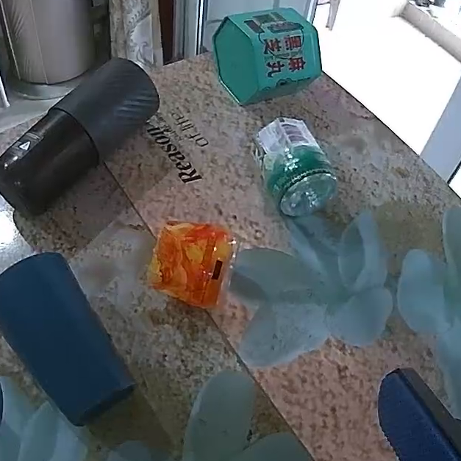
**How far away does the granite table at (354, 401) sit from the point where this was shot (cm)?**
32.9

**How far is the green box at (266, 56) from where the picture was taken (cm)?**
43.8

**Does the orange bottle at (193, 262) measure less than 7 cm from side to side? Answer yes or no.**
Yes

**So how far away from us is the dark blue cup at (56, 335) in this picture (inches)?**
11.3

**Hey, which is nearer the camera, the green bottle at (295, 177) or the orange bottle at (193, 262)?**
orange bottle

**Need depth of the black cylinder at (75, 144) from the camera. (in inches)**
15.1

